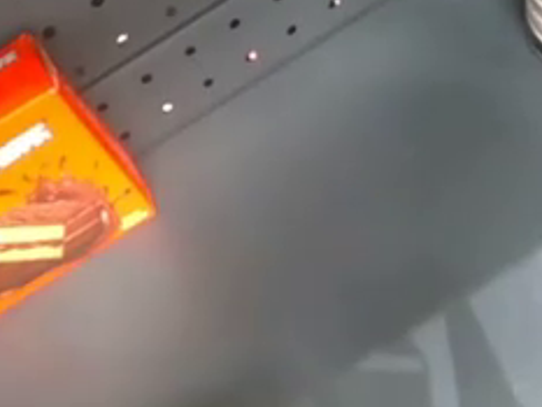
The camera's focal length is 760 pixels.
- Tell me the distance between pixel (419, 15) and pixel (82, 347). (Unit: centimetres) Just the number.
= 22.9
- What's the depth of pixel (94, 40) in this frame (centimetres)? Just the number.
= 33.3
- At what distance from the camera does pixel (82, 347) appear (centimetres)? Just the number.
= 33.8
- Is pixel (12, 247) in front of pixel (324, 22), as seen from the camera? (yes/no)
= Yes.
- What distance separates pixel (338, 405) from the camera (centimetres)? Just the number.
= 29.3
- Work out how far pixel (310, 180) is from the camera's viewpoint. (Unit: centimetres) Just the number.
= 35.3
